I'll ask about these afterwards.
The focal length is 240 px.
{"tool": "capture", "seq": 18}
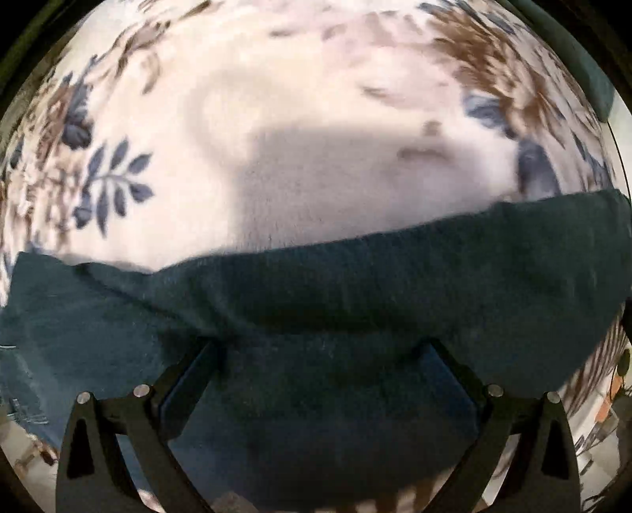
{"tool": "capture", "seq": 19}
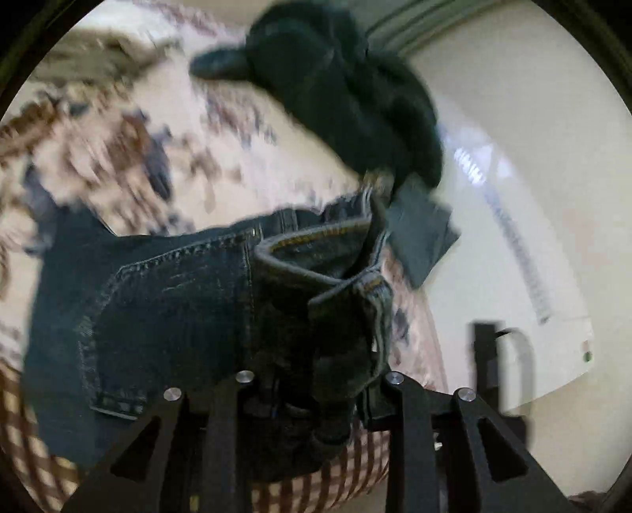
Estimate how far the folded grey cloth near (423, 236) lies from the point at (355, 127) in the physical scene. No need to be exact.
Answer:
Roughly 373 mm.
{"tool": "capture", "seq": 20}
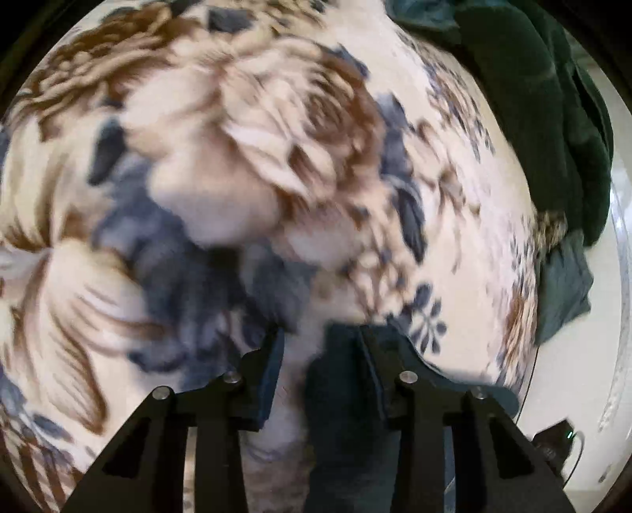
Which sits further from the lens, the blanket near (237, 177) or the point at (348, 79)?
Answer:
The point at (348, 79).
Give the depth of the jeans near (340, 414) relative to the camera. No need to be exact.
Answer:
Roughly 119 mm.
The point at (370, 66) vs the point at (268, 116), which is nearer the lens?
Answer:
The point at (268, 116).
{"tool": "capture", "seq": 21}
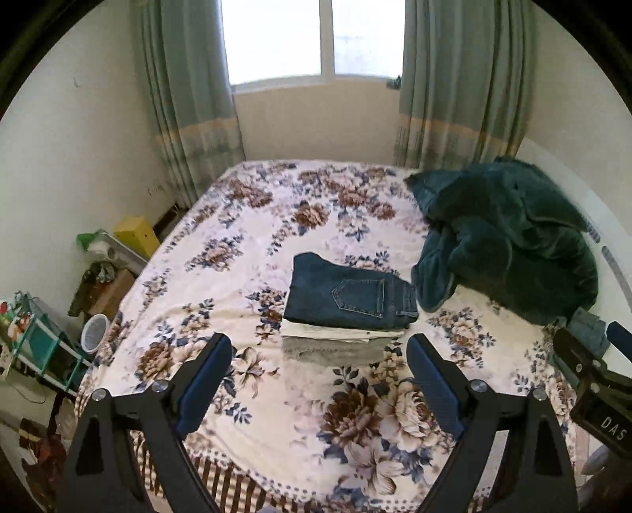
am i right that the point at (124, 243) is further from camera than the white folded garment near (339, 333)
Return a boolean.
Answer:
True
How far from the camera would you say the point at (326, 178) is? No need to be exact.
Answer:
Roughly 1272 mm.
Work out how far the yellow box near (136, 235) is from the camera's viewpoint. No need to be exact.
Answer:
Roughly 1339 mm.
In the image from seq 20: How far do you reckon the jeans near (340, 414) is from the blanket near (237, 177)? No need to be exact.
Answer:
Roughly 140 mm.
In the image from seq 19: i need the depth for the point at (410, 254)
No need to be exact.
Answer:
Roughly 651 mm.
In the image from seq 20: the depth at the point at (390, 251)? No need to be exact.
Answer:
Roughly 158 mm.
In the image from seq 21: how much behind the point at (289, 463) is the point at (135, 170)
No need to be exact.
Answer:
Roughly 1070 mm.
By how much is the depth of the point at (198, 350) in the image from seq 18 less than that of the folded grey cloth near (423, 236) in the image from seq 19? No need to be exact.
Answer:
585 mm.
